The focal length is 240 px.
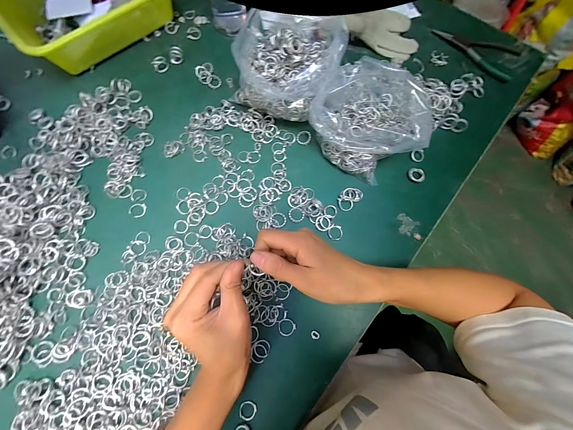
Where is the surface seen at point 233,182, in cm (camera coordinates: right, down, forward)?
(-8.4, -5.0, 37.9)

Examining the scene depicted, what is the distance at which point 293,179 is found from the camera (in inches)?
15.14

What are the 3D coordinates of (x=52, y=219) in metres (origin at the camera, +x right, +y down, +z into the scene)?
(-0.338, 0.007, 0.347)

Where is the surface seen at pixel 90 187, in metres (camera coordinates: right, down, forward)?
(-0.303, -0.042, 0.373)

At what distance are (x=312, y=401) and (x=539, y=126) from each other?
1667mm

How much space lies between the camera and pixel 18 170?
14.54 inches

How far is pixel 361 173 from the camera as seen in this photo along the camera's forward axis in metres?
0.38

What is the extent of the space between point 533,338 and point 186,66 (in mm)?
590

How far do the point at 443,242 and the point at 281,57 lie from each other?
1.11m

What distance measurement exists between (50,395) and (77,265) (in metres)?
0.16

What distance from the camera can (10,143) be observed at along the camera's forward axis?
38.4cm

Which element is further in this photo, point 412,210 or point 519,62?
point 519,62

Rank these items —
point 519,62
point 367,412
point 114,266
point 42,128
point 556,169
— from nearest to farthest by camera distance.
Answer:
point 367,412
point 114,266
point 42,128
point 519,62
point 556,169

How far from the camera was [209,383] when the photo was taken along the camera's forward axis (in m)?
0.21

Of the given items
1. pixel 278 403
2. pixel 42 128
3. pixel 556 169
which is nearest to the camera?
pixel 278 403

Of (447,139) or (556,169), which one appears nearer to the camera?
(447,139)

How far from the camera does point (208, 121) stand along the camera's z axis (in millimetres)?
403

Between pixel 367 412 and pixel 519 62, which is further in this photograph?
pixel 519 62

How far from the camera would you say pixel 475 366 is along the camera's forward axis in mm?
218

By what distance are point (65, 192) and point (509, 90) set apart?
0.77 meters

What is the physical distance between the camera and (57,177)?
1.201 feet

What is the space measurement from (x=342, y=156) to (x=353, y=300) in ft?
0.76

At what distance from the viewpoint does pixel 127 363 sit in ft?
1.02
